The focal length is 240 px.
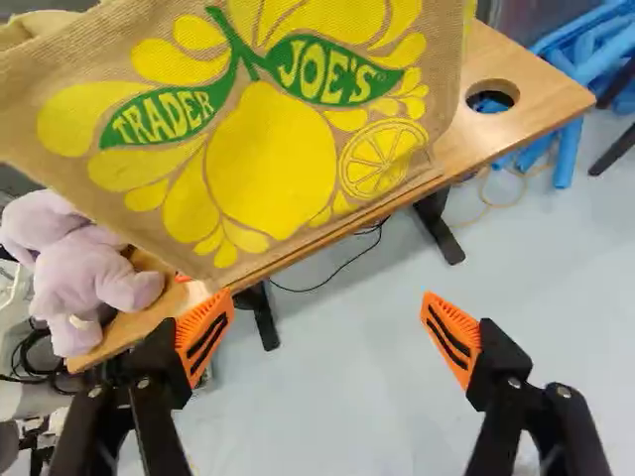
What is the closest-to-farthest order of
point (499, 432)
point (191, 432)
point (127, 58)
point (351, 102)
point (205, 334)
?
point (499, 432) → point (205, 334) → point (127, 58) → point (351, 102) → point (191, 432)

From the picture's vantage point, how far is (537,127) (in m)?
0.356

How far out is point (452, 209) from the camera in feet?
3.445

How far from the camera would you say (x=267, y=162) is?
0.297 m

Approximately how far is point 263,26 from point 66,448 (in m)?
0.310

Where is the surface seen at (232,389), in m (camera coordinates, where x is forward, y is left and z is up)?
(1.049, 0.417, -0.629)

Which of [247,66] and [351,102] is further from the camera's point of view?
[351,102]

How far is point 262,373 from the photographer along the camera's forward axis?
1.036 meters

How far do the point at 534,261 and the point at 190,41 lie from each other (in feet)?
3.799

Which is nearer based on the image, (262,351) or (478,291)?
(478,291)

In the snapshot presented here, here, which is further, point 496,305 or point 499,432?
point 496,305

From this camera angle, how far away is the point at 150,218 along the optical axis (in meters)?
0.272

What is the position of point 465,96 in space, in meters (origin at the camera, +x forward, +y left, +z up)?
(0.420, -0.247, 0.268)

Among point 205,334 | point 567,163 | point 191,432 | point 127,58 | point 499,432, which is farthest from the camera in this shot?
point 191,432

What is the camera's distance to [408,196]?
38.2 cm

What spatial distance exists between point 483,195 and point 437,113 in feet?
3.057

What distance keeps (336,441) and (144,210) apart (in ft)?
3.289

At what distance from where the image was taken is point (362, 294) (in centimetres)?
103.5

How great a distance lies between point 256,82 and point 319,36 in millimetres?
76

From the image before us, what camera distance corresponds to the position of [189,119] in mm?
235

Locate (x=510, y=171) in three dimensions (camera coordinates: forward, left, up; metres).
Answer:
(1.035, -0.803, 0.333)

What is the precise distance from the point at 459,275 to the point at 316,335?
0.643 m

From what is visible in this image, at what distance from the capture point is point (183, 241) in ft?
1.033
